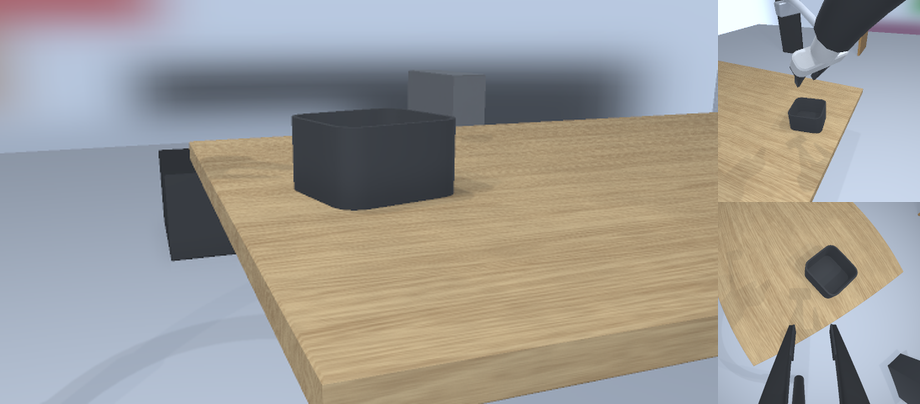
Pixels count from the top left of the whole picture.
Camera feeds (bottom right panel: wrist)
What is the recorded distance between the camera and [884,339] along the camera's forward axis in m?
1.130

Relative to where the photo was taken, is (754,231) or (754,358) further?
(754,231)

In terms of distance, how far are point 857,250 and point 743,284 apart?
46.5 centimetres

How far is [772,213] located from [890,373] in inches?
68.06

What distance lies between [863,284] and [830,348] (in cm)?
75.2

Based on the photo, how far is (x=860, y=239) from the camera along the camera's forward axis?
478mm

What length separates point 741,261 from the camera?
403 millimetres

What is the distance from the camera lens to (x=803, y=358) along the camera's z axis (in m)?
1.010

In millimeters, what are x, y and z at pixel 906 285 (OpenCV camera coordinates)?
(1031, -202, 1218)

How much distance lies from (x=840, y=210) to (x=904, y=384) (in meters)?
1.525

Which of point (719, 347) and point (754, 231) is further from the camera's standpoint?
point (719, 347)

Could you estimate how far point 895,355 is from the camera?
1.141 meters

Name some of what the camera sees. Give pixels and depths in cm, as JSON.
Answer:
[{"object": "bin", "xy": [830, 271], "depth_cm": 44.4}]

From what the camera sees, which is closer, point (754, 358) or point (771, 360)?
point (754, 358)

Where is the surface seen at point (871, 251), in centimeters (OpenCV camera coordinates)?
(23.3, -22.3, 48.1)

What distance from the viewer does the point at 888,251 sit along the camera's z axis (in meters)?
0.496

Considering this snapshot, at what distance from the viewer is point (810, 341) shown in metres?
1.029

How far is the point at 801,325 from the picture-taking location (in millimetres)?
421
